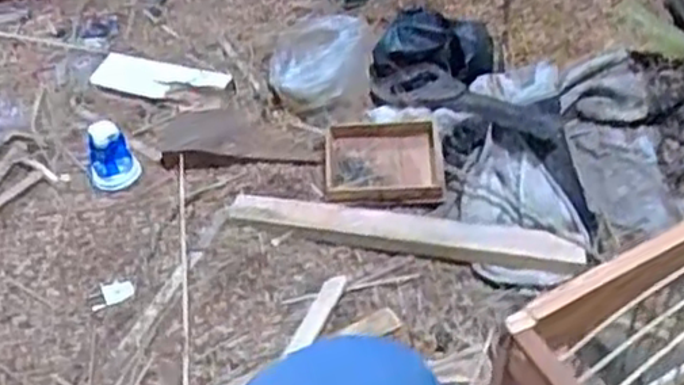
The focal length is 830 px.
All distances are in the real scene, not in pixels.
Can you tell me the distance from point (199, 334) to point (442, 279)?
1.022 ft

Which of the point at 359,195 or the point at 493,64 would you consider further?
the point at 493,64

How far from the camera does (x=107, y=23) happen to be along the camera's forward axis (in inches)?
57.66

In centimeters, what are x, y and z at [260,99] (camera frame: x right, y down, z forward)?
(-12.7, -14.4, 128.8)

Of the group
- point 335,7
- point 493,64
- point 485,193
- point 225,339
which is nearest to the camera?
point 225,339

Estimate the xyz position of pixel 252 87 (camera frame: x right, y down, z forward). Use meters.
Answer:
(-0.142, -0.166, 1.309)

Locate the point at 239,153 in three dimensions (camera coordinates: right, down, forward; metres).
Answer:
(-0.149, -0.056, 1.196)

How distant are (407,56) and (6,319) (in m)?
0.701

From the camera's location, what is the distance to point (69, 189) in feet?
3.819

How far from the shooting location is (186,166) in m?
1.198

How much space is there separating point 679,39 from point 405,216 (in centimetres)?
61.5

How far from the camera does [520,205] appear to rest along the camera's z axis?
3.639 feet

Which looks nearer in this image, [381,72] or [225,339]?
[225,339]

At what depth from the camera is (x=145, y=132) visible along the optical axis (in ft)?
4.007

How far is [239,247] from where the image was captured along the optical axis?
3.634ft

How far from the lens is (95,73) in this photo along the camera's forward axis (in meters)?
1.343

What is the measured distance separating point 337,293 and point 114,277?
0.950 feet

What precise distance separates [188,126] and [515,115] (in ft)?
1.565

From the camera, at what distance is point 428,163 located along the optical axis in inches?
45.06

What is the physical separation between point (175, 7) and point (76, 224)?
1.909 ft

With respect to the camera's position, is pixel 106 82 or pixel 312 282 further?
pixel 106 82

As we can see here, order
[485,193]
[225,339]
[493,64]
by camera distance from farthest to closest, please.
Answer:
[493,64] → [485,193] → [225,339]

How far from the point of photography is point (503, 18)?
1367 mm
